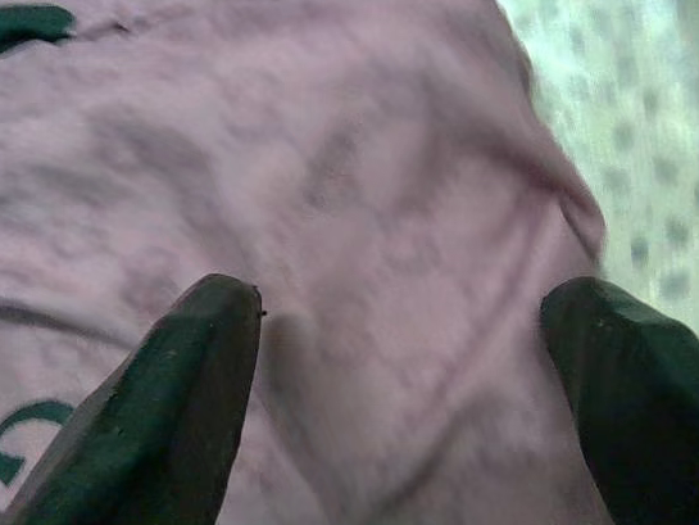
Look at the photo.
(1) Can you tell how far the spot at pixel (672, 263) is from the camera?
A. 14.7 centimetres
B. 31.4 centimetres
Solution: A.
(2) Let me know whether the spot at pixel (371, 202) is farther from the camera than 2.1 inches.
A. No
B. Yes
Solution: B.
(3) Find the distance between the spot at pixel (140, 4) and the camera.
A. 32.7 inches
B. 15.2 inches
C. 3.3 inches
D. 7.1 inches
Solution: D.
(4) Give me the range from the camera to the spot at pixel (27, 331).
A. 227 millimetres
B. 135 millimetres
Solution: B.
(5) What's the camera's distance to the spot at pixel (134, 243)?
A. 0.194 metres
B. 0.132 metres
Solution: B.
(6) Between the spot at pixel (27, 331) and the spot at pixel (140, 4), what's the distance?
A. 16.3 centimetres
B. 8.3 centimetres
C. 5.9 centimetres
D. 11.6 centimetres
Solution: D.
